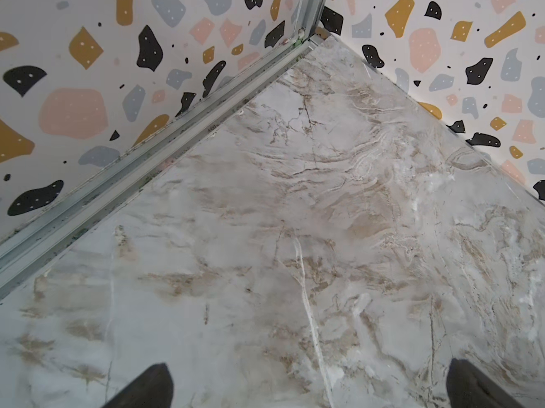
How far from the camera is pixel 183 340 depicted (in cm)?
25.2

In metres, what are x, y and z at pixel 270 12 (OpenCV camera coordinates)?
(0.000, -0.270, 0.447)

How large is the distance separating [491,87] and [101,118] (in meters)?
0.543

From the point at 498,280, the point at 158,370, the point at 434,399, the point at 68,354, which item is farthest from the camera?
the point at 498,280

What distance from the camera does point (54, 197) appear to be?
32.9cm

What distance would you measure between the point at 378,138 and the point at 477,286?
0.781 feet

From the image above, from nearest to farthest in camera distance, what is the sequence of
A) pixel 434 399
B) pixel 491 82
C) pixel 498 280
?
1. pixel 434 399
2. pixel 498 280
3. pixel 491 82

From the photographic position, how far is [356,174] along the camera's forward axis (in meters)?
0.374

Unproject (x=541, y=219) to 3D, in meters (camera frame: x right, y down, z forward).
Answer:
(0.458, 0.023, 0.415)

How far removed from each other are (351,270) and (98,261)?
247 mm

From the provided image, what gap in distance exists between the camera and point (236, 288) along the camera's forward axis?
0.279 meters

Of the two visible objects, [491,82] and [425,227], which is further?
[491,82]

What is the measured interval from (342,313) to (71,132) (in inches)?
12.44

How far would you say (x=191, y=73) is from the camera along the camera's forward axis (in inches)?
15.27

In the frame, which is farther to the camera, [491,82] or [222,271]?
[491,82]

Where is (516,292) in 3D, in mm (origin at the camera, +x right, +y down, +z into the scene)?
(338, 115, 338)

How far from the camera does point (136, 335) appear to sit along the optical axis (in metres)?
0.248

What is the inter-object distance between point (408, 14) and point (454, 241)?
341 millimetres

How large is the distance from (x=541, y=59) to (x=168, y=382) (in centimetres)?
55.6

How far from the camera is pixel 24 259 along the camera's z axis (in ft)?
0.913

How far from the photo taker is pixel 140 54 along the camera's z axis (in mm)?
316

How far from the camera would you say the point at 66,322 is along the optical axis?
9.68 inches

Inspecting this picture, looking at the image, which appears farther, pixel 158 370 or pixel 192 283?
pixel 192 283
